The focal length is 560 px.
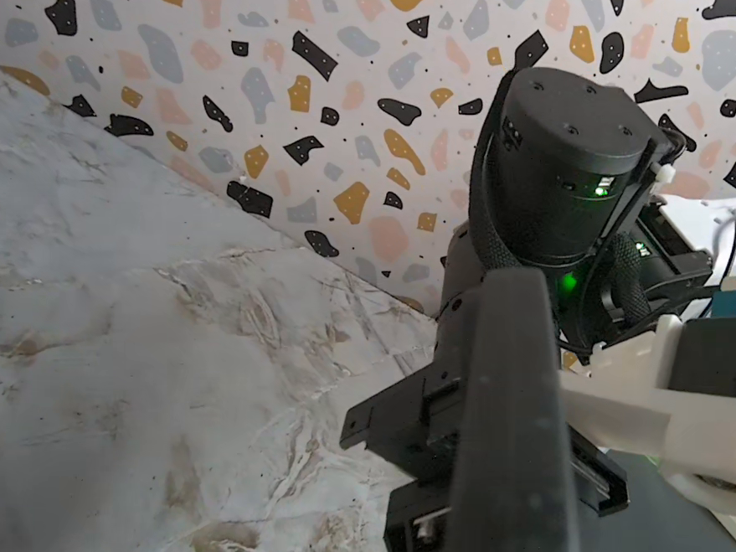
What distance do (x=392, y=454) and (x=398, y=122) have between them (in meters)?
0.542

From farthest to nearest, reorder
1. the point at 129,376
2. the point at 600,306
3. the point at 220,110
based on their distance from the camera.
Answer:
the point at 220,110
the point at 129,376
the point at 600,306

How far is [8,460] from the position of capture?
0.416 meters

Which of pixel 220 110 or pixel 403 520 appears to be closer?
pixel 403 520

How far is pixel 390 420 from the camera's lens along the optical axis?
19.9 centimetres

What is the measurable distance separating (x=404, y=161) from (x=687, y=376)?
59.4cm

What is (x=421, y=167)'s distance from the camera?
713 mm

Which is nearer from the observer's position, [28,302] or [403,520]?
[403,520]

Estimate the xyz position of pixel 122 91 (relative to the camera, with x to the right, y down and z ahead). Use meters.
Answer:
(-0.266, -0.197, 0.736)

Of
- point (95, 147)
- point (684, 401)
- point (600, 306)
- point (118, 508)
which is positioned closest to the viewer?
point (684, 401)

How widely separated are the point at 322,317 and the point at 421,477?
0.436 meters

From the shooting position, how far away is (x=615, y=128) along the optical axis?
0.205 meters

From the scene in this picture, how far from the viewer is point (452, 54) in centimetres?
64.5

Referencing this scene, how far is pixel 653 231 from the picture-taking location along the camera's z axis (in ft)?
0.947

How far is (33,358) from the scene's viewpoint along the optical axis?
0.471 metres

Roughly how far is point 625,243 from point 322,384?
381 millimetres

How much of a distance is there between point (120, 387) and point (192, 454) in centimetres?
7.2

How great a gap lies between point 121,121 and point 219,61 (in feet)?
0.463

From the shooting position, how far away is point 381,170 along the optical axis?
28.53 inches

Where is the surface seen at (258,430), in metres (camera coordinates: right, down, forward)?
(-0.084, 0.121, 0.505)

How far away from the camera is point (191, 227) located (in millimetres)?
640

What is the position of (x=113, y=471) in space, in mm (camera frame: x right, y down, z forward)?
(-164, 124, 436)
